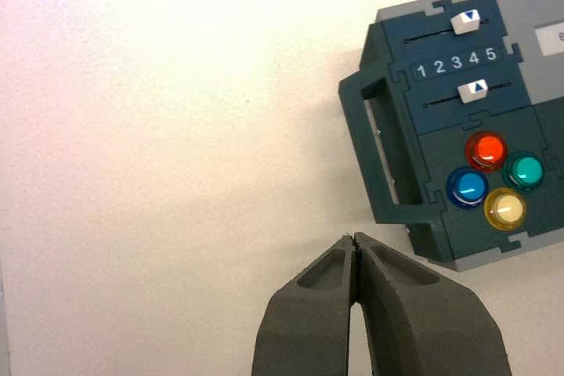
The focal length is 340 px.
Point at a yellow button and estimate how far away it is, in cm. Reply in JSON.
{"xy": [504, 203], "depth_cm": 26.3}
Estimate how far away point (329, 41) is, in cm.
37.3
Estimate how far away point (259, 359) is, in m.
0.069
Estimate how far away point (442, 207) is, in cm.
26.8
